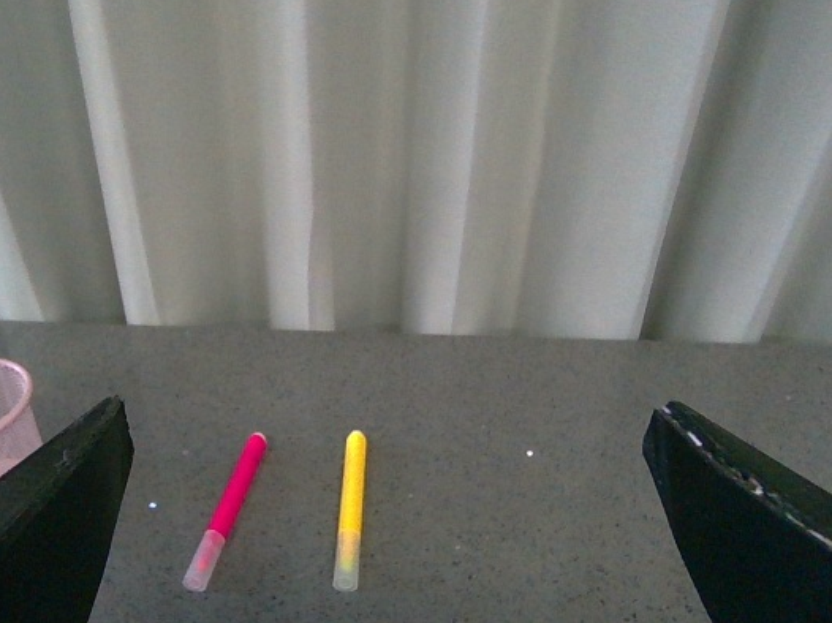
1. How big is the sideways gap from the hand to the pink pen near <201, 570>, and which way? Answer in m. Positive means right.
-0.088
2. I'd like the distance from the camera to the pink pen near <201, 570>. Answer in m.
0.400
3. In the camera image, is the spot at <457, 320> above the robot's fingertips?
yes
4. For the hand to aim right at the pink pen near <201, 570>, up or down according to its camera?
down
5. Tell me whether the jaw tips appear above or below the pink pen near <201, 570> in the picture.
above
